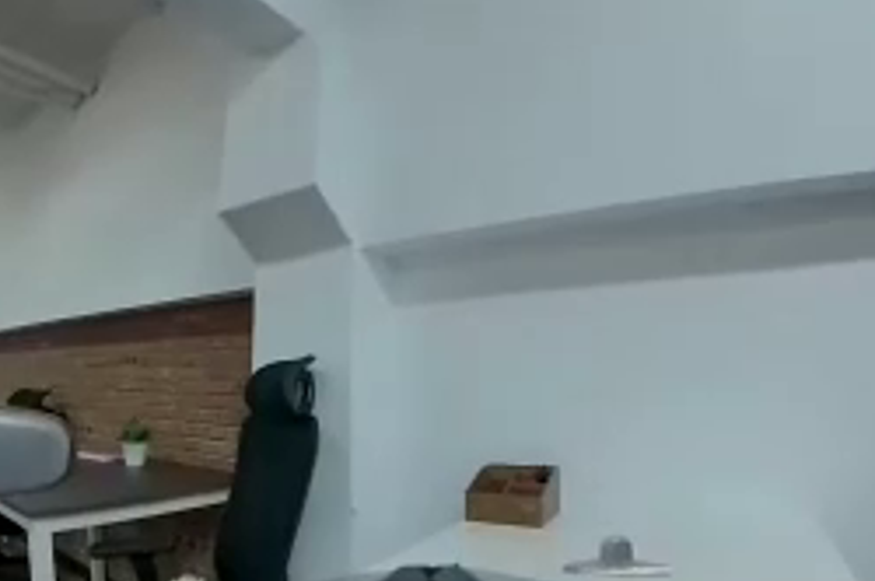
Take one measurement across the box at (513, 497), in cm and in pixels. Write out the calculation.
Actual span: about 22.1 cm
Endpoints: (467, 497), (558, 497)
Span in pixels = 558 - 467 = 91 px
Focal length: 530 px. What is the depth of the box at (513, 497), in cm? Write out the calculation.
Depth = focal length * actual span / span in pixels = 530 * 22.1 / 91 = 128.7 cm
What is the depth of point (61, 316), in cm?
258.3
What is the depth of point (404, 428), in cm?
158.0
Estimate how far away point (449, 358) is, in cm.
153.6
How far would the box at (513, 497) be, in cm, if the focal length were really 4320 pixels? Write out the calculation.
Depth = focal length * actual span / span in pixels = 4320 * 22.1 / 91 = 1049.1 cm
